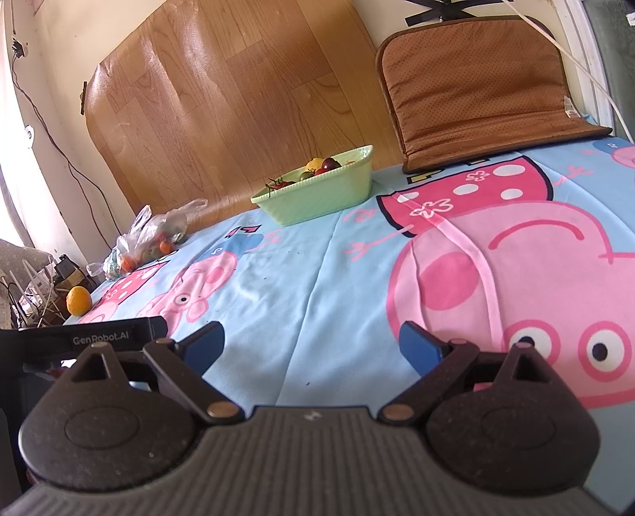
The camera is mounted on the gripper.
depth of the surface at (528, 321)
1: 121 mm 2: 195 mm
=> 1
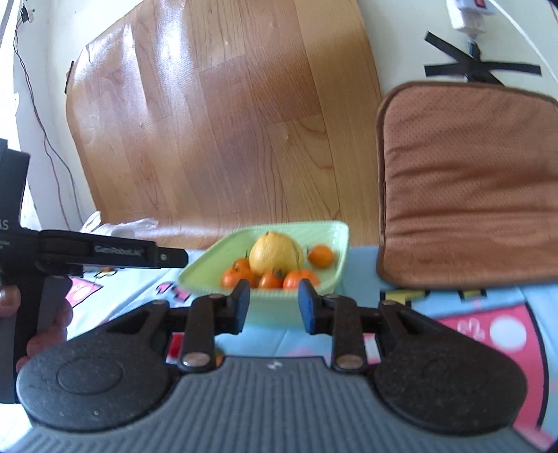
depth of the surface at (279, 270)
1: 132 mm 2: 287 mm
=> 2
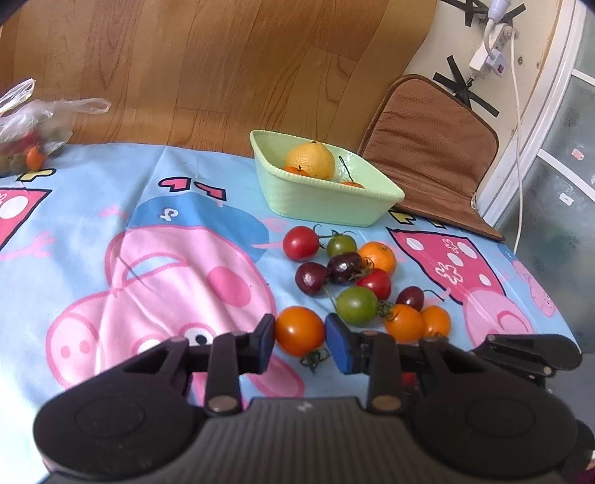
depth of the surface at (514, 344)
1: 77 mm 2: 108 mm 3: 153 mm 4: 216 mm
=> 3
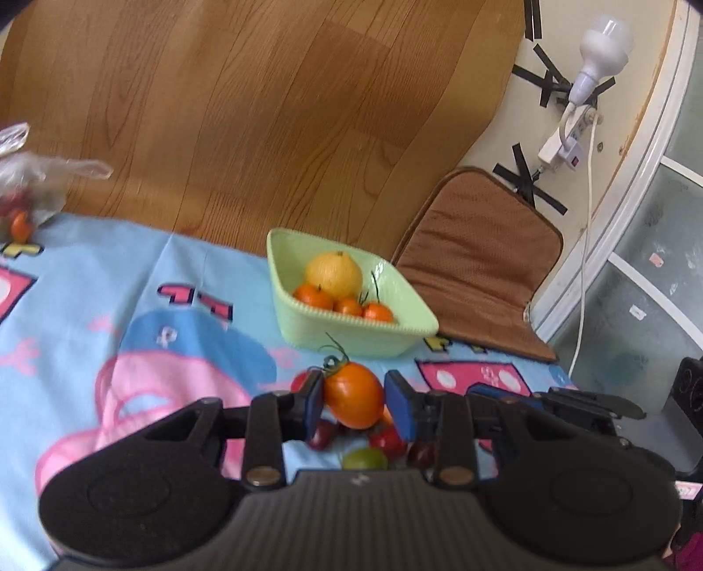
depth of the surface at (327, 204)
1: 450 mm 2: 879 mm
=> 1
